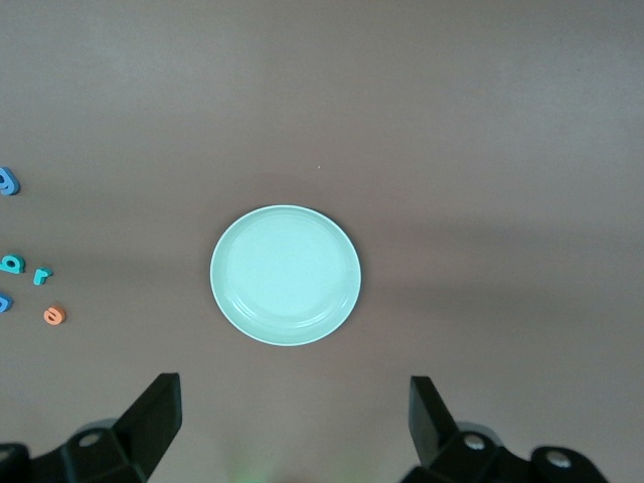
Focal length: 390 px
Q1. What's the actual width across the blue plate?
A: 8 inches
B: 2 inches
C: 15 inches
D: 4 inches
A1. A

